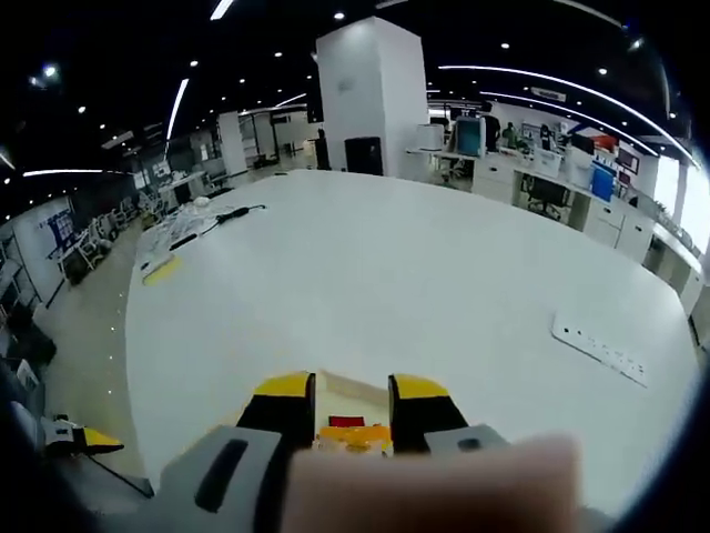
<question>depth from camera for pixel (334, 381)
[1] 236 mm
[2] 640 mm
[3] 388 mm
[4] 1055 mm</question>
<answer>1</answer>
<question>Distance from camera: which is greater, pixel (483, 263) or pixel (201, 184)?
[1] pixel (201, 184)
[2] pixel (483, 263)</question>
<answer>1</answer>
<question>Verify: pixel (287, 207) has smaller depth from the camera than pixel (442, 372).
[1] No
[2] Yes</question>
<answer>1</answer>
<question>How far is pixel (355, 169) from where the picture was taken?
[1] 2491 mm
[2] 1539 mm</question>
<answer>1</answer>
<question>Determine the distance from pixel (334, 381) to pixel (483, 263).
[1] 193 mm
[2] 379 mm</question>
<answer>2</answer>
